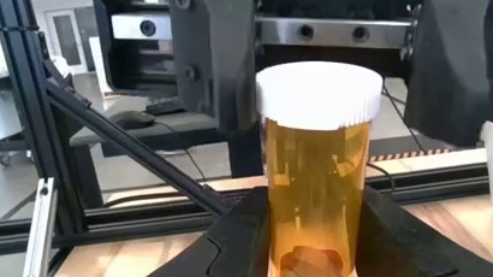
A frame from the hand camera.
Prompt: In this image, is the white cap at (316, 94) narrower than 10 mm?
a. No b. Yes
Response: a

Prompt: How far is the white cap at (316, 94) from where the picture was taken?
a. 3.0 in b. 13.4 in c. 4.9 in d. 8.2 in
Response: a

